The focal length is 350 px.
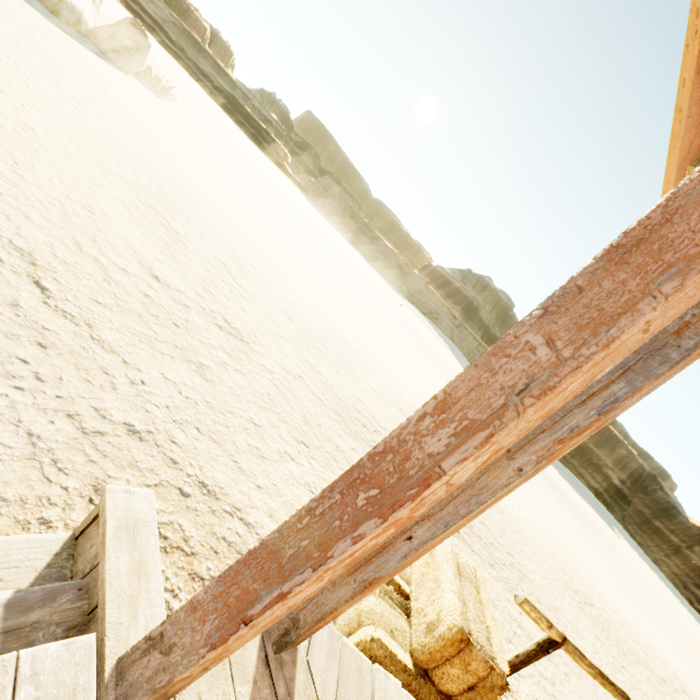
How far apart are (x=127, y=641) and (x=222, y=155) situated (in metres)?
22.1

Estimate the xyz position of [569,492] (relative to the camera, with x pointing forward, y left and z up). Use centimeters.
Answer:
(4116, -2579, -1678)

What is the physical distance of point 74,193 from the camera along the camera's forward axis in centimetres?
429

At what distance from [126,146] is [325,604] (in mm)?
8985

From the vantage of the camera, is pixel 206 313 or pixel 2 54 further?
pixel 2 54

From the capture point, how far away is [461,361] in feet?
261

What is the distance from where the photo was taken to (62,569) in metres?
1.54

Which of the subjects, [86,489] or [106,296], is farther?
[106,296]

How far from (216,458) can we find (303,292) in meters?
7.52

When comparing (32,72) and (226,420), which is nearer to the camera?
(226,420)

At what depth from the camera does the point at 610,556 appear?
2353 cm

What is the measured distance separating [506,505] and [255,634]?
10884 mm

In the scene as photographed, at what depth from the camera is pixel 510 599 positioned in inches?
215

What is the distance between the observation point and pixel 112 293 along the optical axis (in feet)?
11.3

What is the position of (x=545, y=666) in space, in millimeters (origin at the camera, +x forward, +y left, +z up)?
(4746, -2647, -4294)

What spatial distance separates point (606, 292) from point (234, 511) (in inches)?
109

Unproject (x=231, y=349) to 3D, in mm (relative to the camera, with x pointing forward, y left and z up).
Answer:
(4449, 1509, 7)

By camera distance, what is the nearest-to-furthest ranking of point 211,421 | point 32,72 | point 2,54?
1. point 211,421
2. point 2,54
3. point 32,72

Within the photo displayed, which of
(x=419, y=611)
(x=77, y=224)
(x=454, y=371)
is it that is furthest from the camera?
(x=454, y=371)

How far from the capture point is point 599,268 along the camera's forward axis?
0.80 metres

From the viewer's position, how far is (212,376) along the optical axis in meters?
3.72

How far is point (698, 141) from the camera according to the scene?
1.36m

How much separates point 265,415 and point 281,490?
96 centimetres
